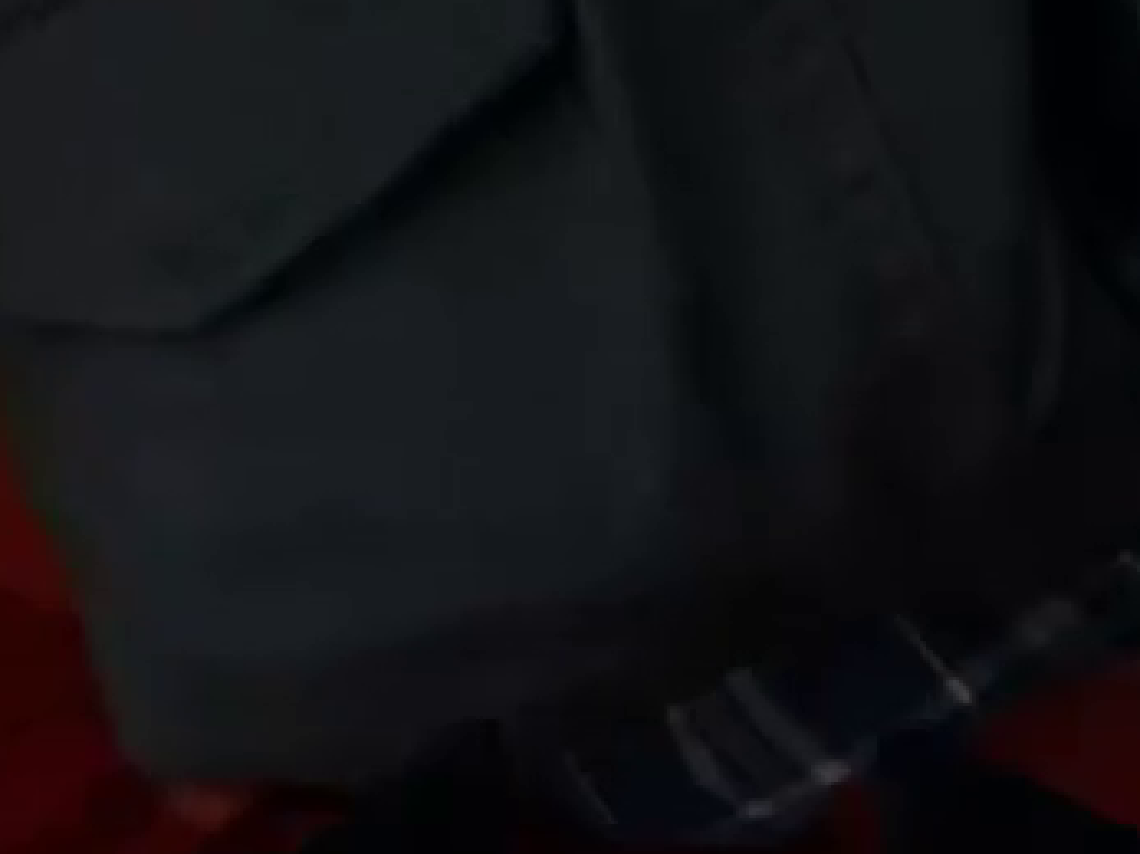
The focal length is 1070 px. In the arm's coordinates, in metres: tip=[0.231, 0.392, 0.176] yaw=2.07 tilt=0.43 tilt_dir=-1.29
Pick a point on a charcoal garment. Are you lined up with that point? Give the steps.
Charcoal garment: at (543, 376)
Spot straight below the gripper: (811, 661)
Gap right in the picture ≈ -0.028 m
Gap up in the picture ≈ 0.039 m
Picture right, in the arm's axes = (cos(yaw), sin(yaw)) = (cos(2.07), sin(2.07)) = (-0.479, 0.878)
Picture up, in the arm's axes = (-sin(yaw), cos(yaw)) = (-0.878, -0.479)
Move = gap right * picture right + gap up * picture up = -0.028 * (-0.479, 0.878) + 0.039 * (-0.878, -0.479) = (-0.021, -0.043) m
New position = tip + move = (0.231, 0.392) + (-0.021, -0.043) = (0.210, 0.349) m
Length of the move = sqrt((-0.021)^2 + (-0.043)^2) = 0.048 m
Lined up (within 0.02 m)? 0.048 >= 0.02, so no
